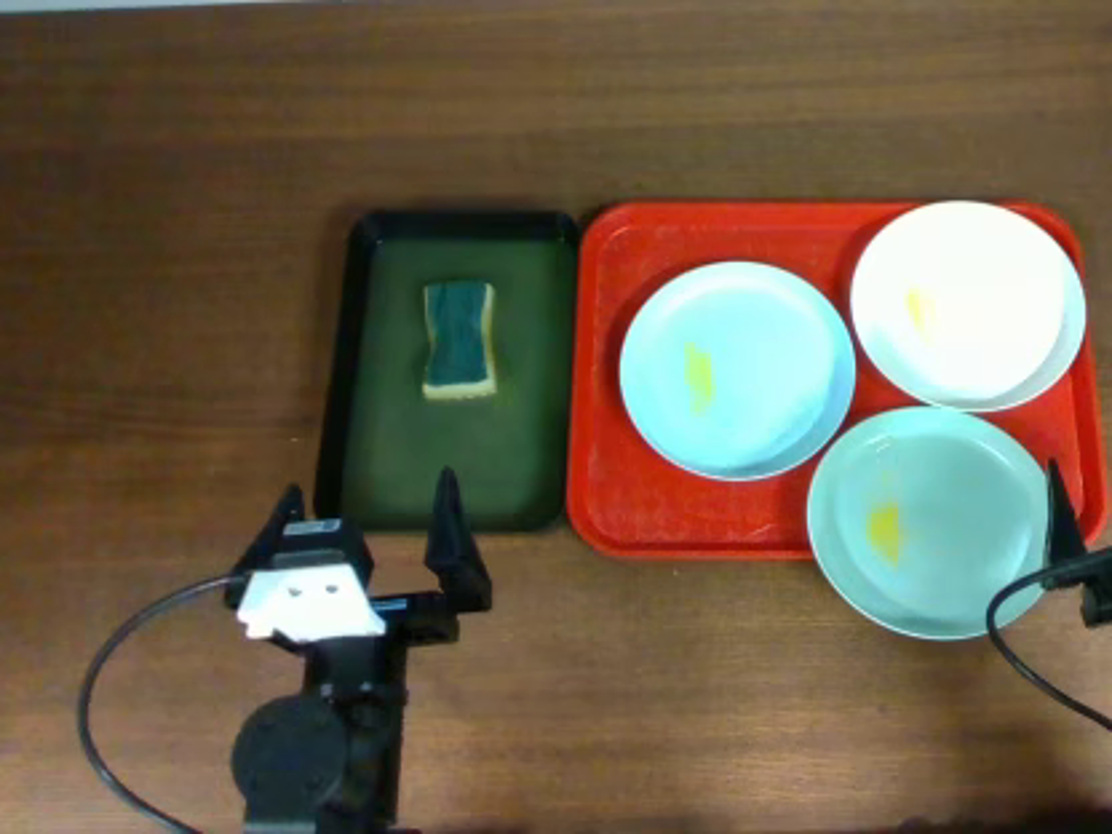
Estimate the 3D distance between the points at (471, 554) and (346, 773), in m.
0.177
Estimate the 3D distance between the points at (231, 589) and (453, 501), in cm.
13.6
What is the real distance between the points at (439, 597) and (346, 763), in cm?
15.4
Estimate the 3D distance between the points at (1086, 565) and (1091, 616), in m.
0.043
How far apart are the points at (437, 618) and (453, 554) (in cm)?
4.1
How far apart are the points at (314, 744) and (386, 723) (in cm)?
8.7
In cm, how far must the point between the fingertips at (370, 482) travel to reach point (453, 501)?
5.6
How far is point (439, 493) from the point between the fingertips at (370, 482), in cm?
5.7
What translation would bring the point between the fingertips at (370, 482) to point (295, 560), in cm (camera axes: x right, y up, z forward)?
-4.6, -4.8, -0.4
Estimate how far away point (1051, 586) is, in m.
0.734
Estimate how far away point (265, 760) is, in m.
0.594
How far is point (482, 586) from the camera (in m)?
0.738
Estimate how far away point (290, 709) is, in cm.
60.6
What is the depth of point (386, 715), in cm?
68.4
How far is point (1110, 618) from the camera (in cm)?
74.3
